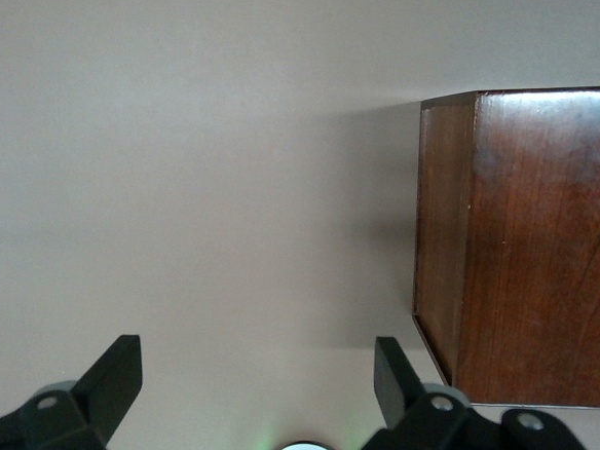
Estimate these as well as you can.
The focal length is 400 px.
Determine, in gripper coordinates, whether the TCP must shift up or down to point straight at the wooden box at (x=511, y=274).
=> down
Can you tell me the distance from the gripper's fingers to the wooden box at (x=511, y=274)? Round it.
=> 35 cm
